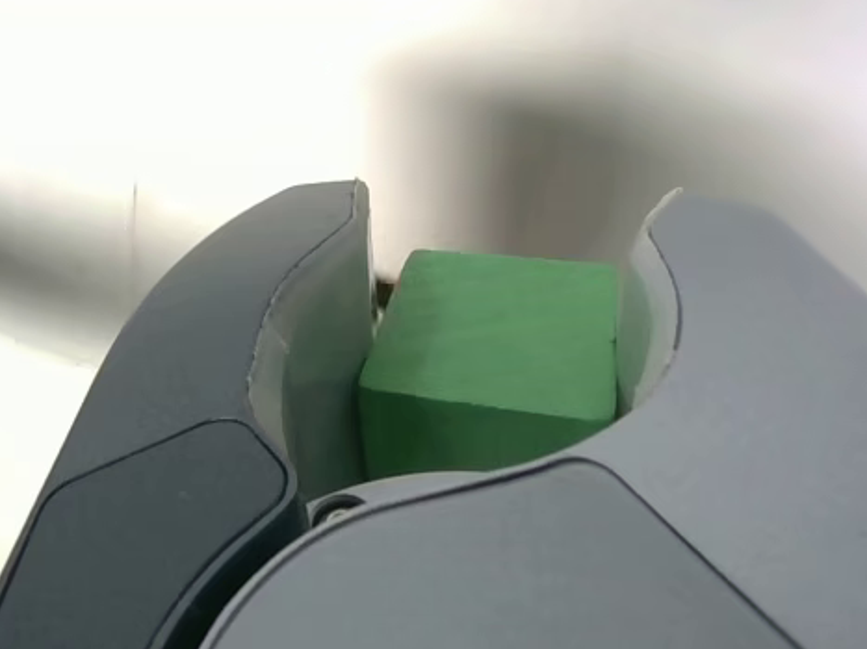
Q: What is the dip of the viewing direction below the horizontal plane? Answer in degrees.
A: about 46°
